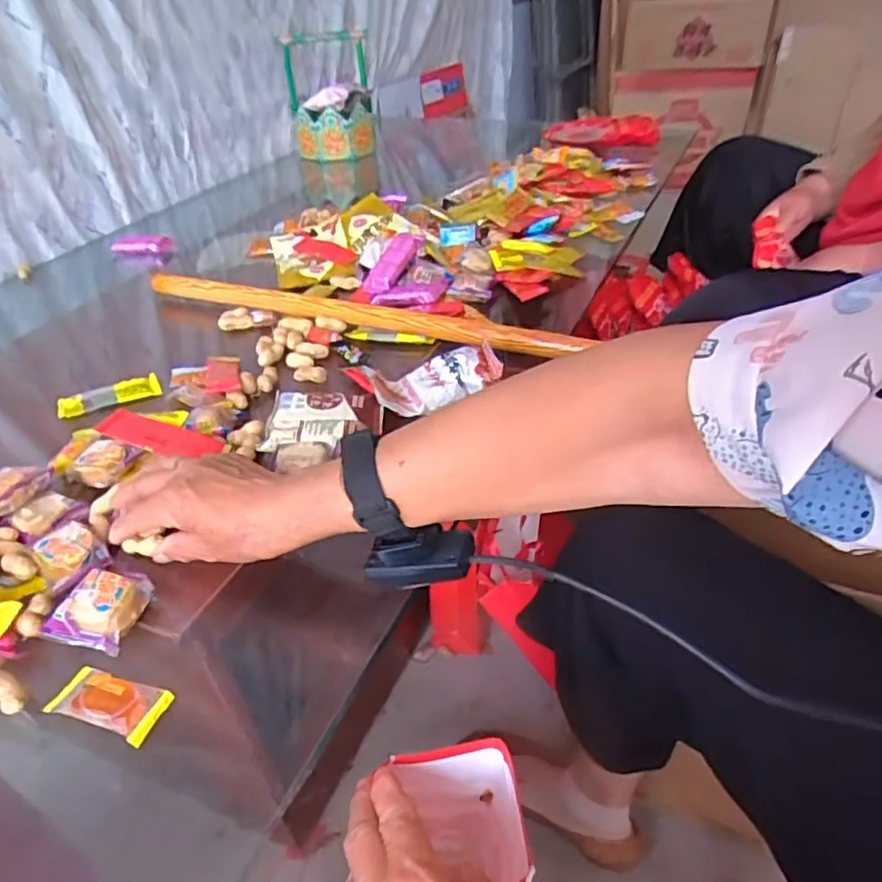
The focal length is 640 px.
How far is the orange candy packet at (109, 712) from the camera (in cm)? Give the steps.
Edges: (43, 711), (174, 696)
Real span: about 7.8 cm
Apparent span = sqrt((174 - 43)^2 + (711 - 696)^2) = 132 px
Distance from the camera = focal length * real span / apparent span = 640 * 7.8 / 132 = 37.8 cm
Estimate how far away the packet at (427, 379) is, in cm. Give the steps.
Edges: (366, 391), (503, 365)
Real span: about 12.6 cm
Apparent span = sqrt((503 - 366)^2 + (391 - 365)^2) = 139 px
Distance from the camera = focal length * real span / apparent span = 640 * 12.6 / 139 = 58.0 cm
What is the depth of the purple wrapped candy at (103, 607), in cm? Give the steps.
Edges: (41, 635), (151, 583)
Real span: about 8.0 cm
Apparent span = sqrt((151 - 41)^2 + (635 - 583)^2) = 122 px
Distance from the camera = focal length * real span / apparent span = 640 * 8.0 / 122 = 42.0 cm
